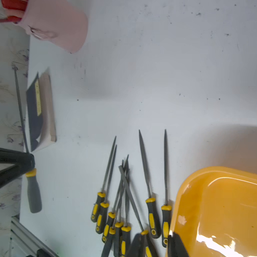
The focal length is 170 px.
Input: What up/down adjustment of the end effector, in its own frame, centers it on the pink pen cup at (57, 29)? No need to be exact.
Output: Up: 14 cm
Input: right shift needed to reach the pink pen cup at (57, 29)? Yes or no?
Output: No
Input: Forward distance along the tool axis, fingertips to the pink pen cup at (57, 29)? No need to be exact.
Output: 35 cm
